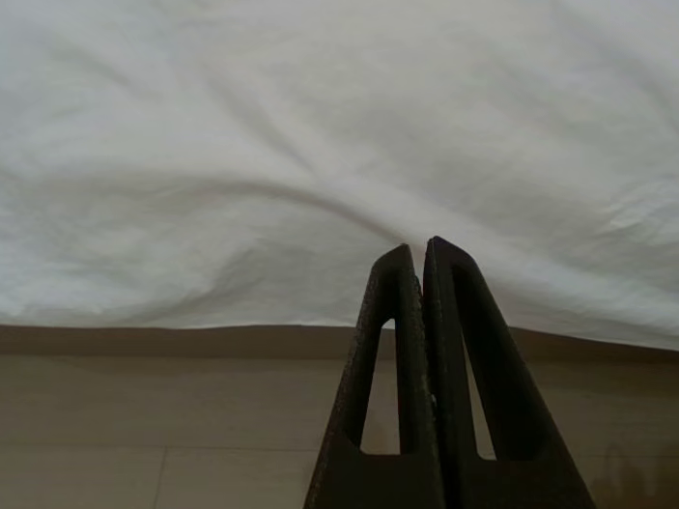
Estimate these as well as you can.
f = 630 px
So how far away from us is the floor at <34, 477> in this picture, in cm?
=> Approximately 78.6 cm
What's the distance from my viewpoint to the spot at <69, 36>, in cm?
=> Approximately 37.8 cm
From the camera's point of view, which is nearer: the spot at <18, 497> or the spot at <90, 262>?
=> The spot at <90, 262>
